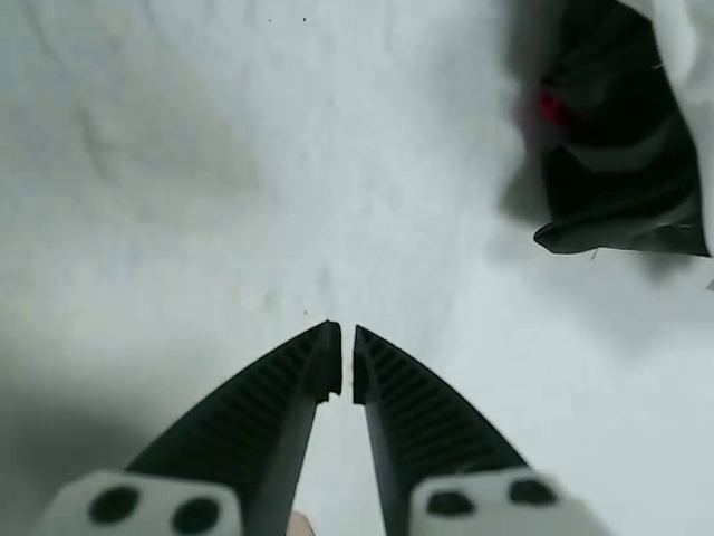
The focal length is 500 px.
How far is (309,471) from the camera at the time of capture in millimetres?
203

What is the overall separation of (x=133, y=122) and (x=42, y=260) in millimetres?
58

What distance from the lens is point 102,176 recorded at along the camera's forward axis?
0.17 m

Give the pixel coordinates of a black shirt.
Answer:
(614, 168)

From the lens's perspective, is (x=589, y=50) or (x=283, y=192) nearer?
(x=589, y=50)

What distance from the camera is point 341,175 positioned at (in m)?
0.18

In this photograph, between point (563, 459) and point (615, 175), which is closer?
point (615, 175)

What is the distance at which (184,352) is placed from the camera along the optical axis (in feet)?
0.62

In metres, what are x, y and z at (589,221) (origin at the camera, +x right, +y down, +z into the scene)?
(0.069, -0.015, 0.157)

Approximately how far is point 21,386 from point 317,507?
12.1 cm

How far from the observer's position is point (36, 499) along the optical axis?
7.65 inches

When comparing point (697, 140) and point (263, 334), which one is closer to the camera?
point (697, 140)

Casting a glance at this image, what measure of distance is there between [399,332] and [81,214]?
0.12 metres

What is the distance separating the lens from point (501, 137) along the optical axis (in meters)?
0.18

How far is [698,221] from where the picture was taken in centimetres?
15.5

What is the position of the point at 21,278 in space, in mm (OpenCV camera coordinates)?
(-122, 4, 177)

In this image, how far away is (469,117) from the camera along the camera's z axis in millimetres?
179

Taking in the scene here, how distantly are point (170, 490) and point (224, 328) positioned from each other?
4.57 inches
